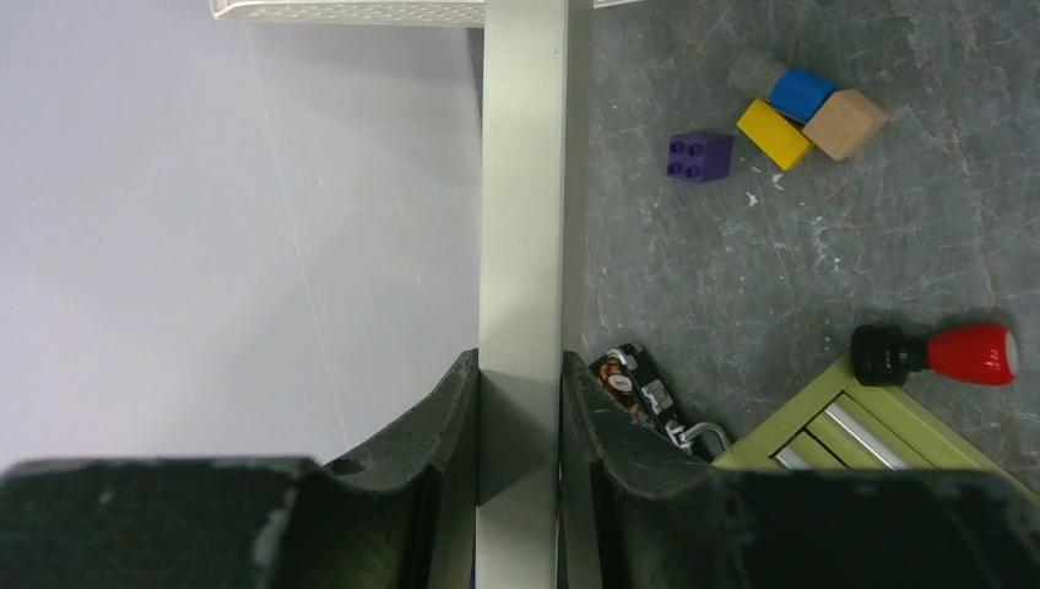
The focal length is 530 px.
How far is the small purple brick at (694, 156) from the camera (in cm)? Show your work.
Real size: about 4.8 cm
Edges: (669, 154), (730, 160)
Size in the image = sqrt((730 - 669)^2 + (160 - 154)^2) = 61 px
Depth = focal length * real size / size in the image = 530 * 4.8 / 61 = 41.7 cm
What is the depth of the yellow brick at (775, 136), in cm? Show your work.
Real size: about 5.3 cm
Edges: (747, 109), (801, 160)
Size in the image = sqrt((801 - 747)^2 + (160 - 109)^2) = 74 px
Depth = focal length * real size / size in the image = 530 * 5.3 / 74 = 38.0 cm
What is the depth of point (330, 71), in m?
0.56
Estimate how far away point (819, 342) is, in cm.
39.5
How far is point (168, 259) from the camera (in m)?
0.50
